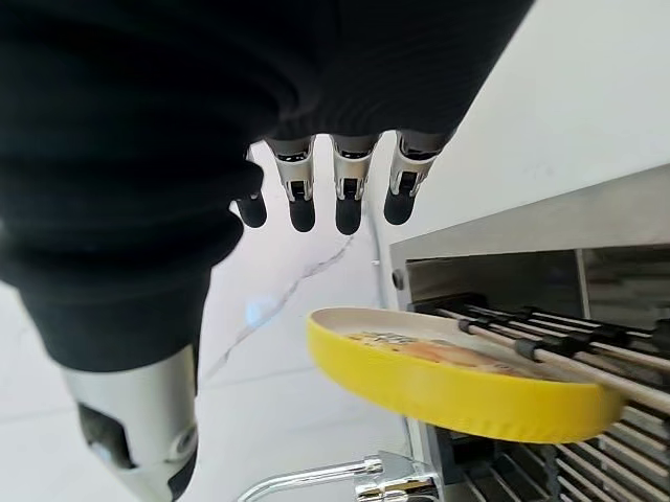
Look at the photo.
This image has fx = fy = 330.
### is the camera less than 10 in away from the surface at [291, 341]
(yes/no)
No.

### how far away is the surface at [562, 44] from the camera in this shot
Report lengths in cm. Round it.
15 cm.

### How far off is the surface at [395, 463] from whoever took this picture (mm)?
458 mm.

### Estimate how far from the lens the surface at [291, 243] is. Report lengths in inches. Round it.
22 in.

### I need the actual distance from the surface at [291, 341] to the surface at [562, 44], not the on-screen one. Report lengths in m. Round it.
0.51 m.

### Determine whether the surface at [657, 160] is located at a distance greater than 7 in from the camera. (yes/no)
No.

